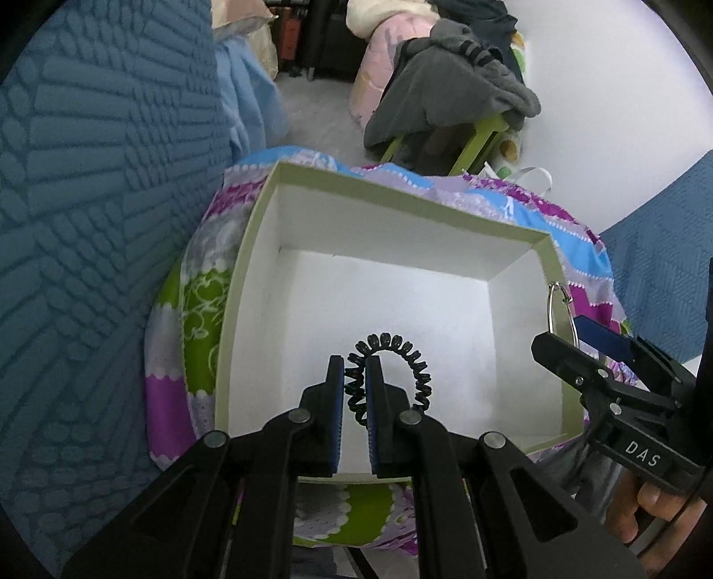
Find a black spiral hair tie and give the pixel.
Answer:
(412, 361)

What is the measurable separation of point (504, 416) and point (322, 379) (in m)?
0.185

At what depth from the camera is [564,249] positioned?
37.0 centimetres

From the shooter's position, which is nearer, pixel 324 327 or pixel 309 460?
pixel 309 460

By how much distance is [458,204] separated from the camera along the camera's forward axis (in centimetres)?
30.4

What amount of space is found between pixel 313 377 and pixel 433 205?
0.160 m

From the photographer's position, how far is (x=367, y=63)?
78.4cm

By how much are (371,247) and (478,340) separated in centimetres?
14.9

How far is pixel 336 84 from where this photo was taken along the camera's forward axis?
1139 millimetres

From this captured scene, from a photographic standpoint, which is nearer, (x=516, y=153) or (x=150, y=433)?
(x=150, y=433)

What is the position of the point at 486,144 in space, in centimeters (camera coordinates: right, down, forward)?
(43.7, -49.0, 72.2)

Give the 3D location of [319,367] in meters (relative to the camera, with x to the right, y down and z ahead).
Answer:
(-0.028, 0.061, 0.219)

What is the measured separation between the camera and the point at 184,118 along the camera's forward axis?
0.127m

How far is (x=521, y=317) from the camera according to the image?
0.760ft

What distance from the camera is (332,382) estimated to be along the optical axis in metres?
0.101

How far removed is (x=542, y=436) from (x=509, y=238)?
0.175 m

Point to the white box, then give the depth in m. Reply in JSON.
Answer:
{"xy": [468, 219], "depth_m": 0.187}

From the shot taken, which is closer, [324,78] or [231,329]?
[231,329]

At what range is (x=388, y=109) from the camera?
2.277 feet
